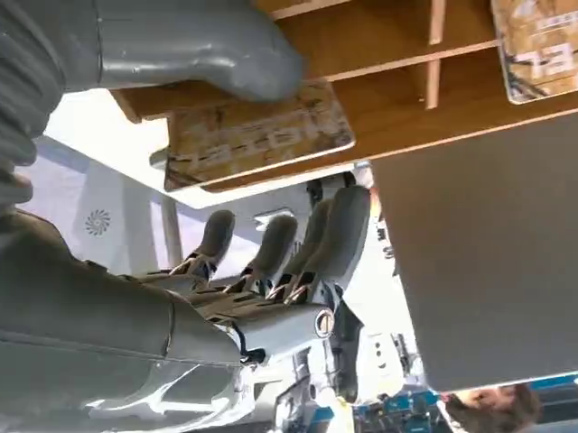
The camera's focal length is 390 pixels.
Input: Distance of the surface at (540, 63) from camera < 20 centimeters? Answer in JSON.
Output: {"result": true}
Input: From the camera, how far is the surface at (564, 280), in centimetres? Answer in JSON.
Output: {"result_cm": 22.9}
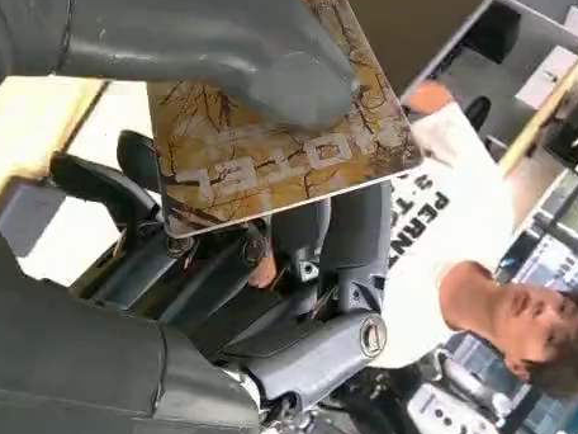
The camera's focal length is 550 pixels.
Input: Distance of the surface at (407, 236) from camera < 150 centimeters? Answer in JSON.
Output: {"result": true}
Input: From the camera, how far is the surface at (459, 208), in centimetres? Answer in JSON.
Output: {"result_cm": 100.5}
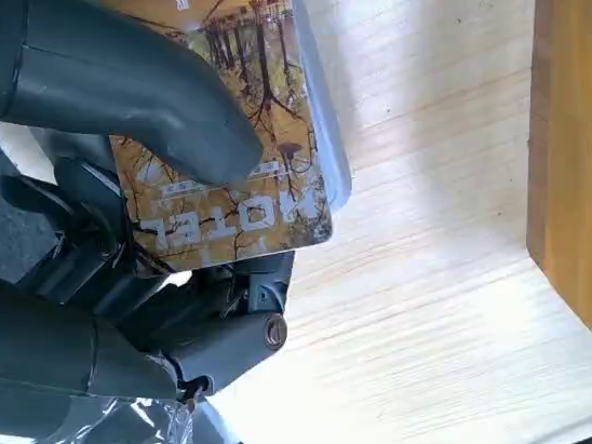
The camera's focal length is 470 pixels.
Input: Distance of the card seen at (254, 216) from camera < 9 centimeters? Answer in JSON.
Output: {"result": false}
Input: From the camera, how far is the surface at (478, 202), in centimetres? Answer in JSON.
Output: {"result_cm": 25.7}
